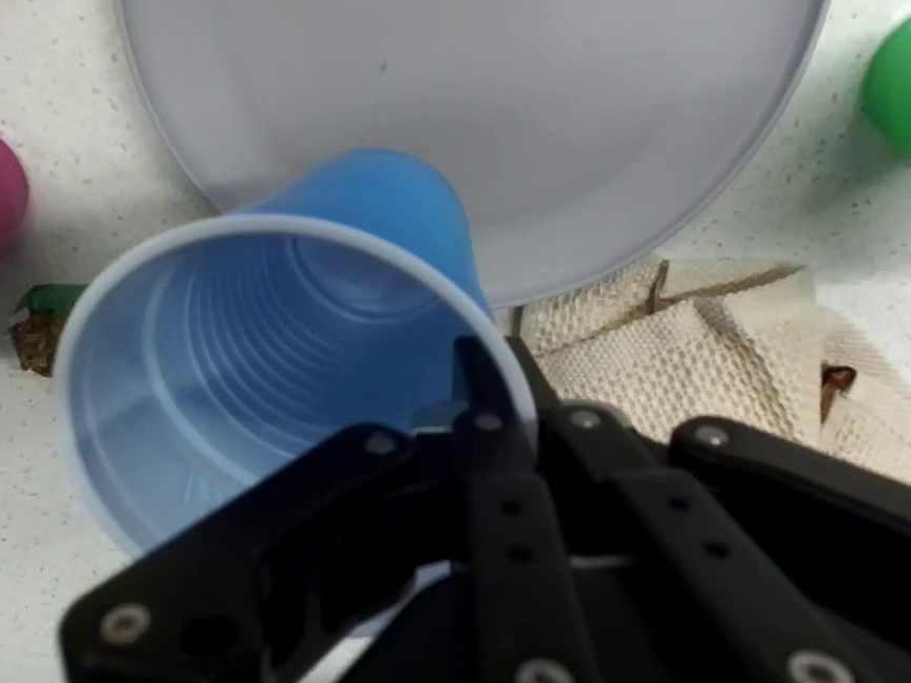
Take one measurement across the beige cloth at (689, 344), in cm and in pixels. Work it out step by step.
True size ≈ 18.9 cm
Opposite edges: (523, 314), (906, 385)
Size in the image = √((906 - 523)² + (385 - 314)²) = 390 px
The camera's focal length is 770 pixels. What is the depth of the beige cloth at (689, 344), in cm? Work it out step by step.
Distance = focal length · true size / size in the image = 770 · 18.9 / 390 = 37.3 cm
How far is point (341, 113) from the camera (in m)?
0.318
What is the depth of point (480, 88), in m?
0.314
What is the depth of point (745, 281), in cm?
35.1
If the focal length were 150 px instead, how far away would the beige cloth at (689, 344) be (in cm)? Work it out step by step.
Distance = focal length · true size / size in the image = 150 · 18.9 / 390 = 7.3 cm
